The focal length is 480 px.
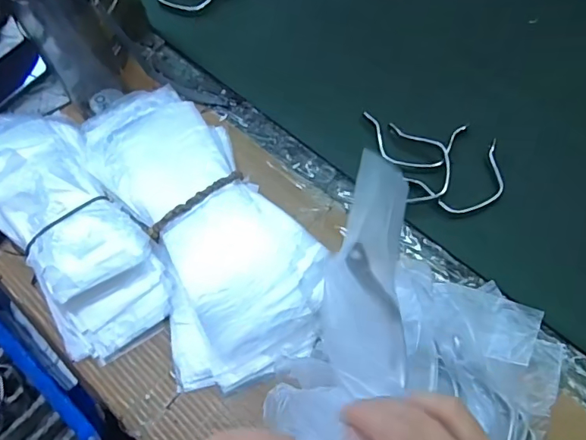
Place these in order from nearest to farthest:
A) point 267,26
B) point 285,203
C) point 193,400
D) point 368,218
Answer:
point 368,218 → point 193,400 → point 285,203 → point 267,26

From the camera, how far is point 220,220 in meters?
0.50

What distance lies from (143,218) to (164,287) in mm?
79

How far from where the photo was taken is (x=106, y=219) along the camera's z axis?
0.52 m

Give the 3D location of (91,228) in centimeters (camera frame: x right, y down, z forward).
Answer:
(-21.6, 0.9, 51.2)

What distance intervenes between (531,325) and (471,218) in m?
0.17

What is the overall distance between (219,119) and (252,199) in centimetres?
15.9

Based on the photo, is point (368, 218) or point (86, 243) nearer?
point (368, 218)

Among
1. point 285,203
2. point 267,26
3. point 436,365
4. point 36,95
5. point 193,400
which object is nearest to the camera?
point 436,365

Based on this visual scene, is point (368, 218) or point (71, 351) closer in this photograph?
point (368, 218)

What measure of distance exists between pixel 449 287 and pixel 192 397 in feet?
0.88

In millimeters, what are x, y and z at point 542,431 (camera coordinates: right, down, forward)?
(217, 183, 415)

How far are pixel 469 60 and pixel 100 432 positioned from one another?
0.71 m

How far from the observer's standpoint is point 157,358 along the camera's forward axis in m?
0.49

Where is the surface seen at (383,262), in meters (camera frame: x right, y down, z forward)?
(0.061, 0.029, 0.325)

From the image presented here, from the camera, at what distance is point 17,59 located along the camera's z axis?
634 millimetres

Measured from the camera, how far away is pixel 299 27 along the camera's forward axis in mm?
723

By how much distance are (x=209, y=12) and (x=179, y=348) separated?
48.7 centimetres

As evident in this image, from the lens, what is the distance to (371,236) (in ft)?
1.04

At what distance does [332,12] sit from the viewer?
72.2 cm

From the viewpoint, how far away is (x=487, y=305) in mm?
409

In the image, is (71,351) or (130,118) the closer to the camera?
(71,351)

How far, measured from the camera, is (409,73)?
0.69 m
